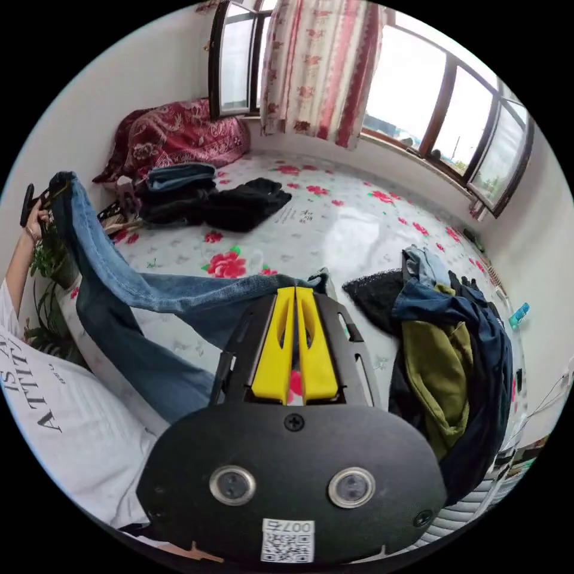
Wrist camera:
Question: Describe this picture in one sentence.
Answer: A black gripper with yellow fingers holds one end of a pair of blue jeans over a floral-patterned surface in a room, while a person in a white shirt is at the left with a hand near the other end.

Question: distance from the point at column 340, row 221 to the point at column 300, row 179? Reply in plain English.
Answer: Going straight from the point at column 340, row 221 to the point at column 300, row 179 covers 540 millimetres.

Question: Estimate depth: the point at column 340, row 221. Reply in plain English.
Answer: The camera is separated from the point at column 340, row 221 by 797 millimetres.

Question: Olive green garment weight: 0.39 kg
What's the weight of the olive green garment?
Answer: 0.39 kg

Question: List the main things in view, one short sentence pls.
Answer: I can see jeans, piles of clothes, a red patterned cloth, a curtain, windows, a plant, a person in a white shirt and a gripper.

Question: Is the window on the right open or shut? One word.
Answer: Open

